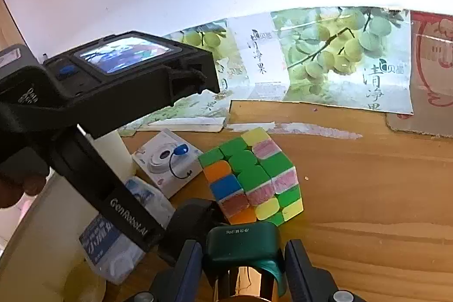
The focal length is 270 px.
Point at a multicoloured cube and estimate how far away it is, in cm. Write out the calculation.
Location: (253, 179)
Endpoints: (217, 201), (292, 163)
Size in the image = √((292 - 217)² + (201 - 163)²) = 84 px
Actual size ≈ 5.2 cm
Depth = focal length · actual size / size in the image = 270 · 5.2 / 84 = 16.7 cm
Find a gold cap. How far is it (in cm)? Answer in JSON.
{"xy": [245, 293], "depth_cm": 10.2}
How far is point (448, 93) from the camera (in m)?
0.236
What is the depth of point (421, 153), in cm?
20.5
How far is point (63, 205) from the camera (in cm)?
20.5
